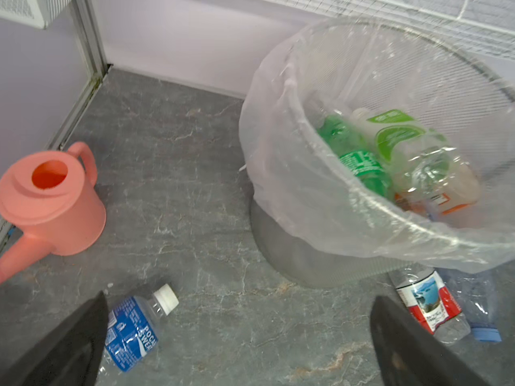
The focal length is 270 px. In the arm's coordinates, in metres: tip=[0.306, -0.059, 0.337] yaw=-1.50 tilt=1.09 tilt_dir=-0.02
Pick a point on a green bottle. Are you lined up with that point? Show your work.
Green bottle: pixel (344, 139)
Spot straight below the gripper: (186, 350)
Gap right in the picture ≈ 0.149 m
Gap up in the picture ≈ 0.181 m
Picture right, in the arm's axes = (cos(yaw), sin(yaw)) = (cos(-1.50), sin(-1.50)) = (0.071, -0.997)
Picture up, in the arm's axes = (-sin(yaw), cos(yaw)) = (0.997, 0.071)
Move = gap right × picture right + gap up × picture up = 0.149 × (0.071, -0.997) + 0.181 × (0.997, 0.071) = (0.191, -0.136) m
New position = tip + move = (0.306, -0.059) + (0.191, -0.136) = (0.497, -0.195) m
Distance to move = √(0.191² + (-0.136)²) = 0.234 m
Lined up (within 0.02 m)? 0.234 ≥ 0.02, so no
